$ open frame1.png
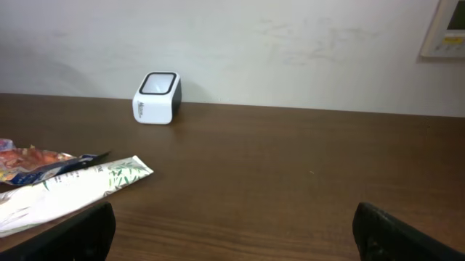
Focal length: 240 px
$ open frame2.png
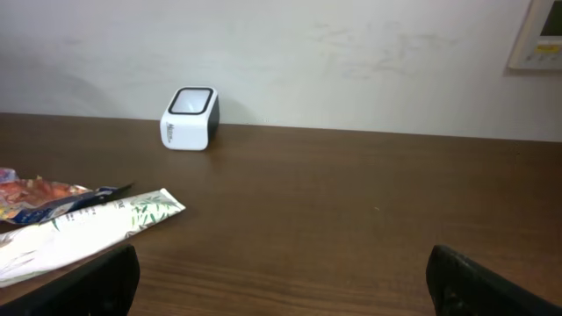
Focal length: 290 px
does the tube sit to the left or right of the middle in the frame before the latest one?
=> Left
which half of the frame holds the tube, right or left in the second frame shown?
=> Left
